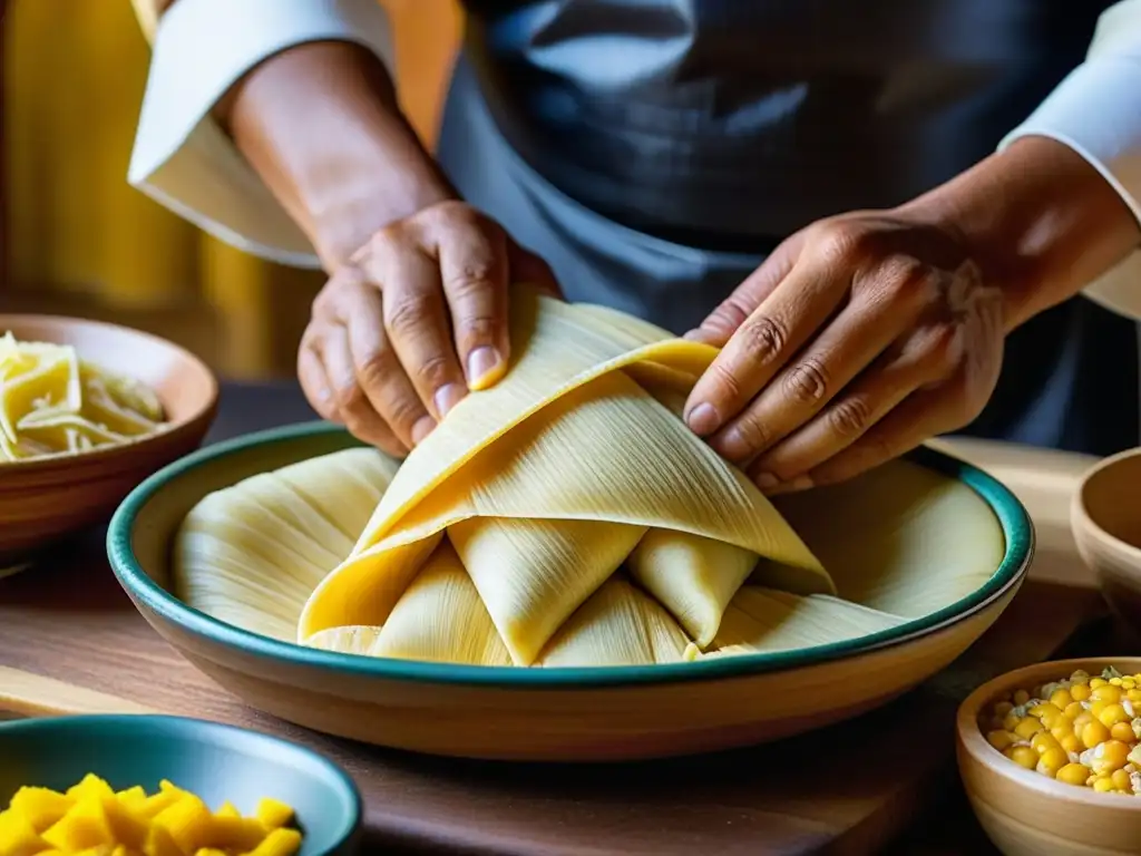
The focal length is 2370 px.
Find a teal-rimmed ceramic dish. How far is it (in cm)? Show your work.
Location: (538, 697)
Edges: (128, 593), (956, 655)
Size in pixels = √((956 - 128)² + (655 - 593)²) = 830 px
Physical size ≈ 30.0 cm
Distance from the camera = focal length × physical size / size in pixels = 2370 × 30.0 / 830 = 85.7 cm
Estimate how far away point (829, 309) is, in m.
1.023
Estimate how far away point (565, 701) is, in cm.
83.3
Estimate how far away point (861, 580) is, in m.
1.033
